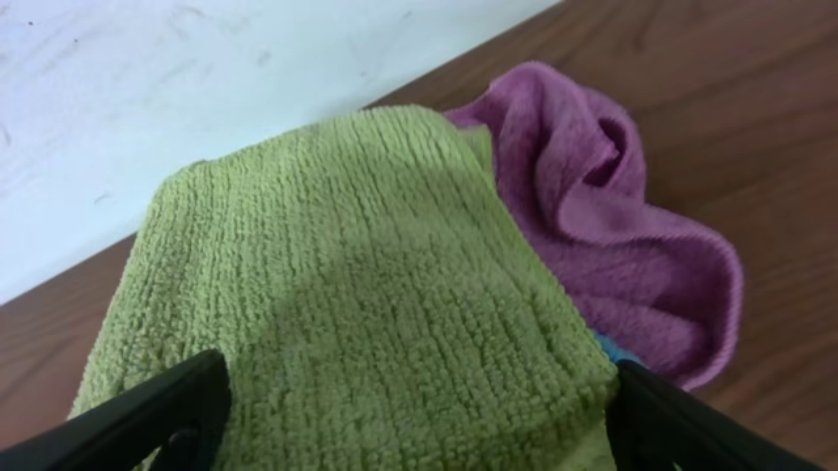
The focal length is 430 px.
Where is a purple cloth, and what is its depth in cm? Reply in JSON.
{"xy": [614, 221], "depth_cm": 17.0}
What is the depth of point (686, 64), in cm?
22.9
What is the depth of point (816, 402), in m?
0.16
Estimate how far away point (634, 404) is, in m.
0.08
